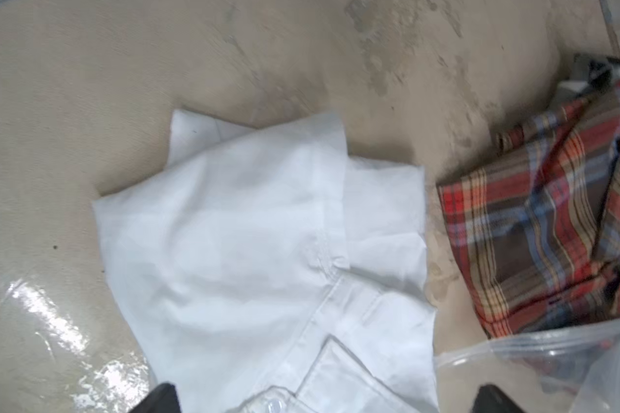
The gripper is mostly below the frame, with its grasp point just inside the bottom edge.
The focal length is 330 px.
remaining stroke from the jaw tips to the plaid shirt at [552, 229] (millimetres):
211
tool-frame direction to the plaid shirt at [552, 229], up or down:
down
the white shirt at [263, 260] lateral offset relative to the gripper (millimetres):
left: 48
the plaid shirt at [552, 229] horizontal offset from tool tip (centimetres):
right: 21
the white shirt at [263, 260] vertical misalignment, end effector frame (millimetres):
down: 35
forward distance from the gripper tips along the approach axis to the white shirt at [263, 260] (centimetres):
12
